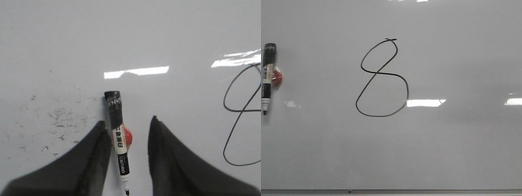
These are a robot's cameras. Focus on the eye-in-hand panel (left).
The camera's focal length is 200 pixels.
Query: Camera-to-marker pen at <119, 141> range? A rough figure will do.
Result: 272 mm.
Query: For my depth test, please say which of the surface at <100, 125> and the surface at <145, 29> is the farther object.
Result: The surface at <145, 29>.
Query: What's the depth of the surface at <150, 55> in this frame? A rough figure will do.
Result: 301 mm.
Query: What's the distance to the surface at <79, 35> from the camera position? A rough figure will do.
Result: 281 mm.
